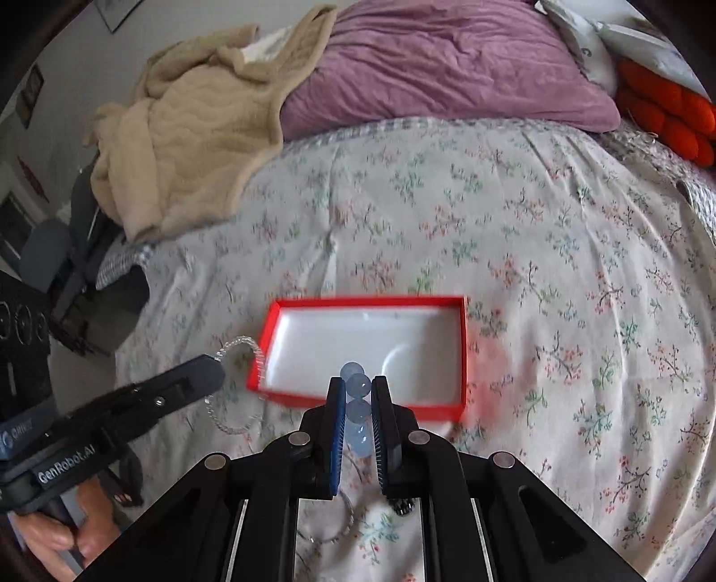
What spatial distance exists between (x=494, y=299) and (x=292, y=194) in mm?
328

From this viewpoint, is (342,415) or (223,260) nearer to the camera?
(342,415)

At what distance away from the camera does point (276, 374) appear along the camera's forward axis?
242 mm

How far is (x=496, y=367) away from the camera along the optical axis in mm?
224

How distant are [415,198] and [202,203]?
41.0 cm

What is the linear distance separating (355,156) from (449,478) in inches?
17.31

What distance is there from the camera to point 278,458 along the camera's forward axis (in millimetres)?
69

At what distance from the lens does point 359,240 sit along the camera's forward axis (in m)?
0.34

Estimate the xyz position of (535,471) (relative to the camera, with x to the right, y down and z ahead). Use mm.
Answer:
(143, 127, 164)

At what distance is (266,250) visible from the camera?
39.1cm

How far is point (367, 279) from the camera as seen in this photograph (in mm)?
309

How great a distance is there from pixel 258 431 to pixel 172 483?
16.1 centimetres

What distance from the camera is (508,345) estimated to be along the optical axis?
0.23 m

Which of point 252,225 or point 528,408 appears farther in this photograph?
point 252,225

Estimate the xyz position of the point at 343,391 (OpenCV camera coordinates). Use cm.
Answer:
(-0.6, 3.1, 11.1)

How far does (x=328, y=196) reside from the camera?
1.217ft

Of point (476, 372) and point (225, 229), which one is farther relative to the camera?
point (225, 229)
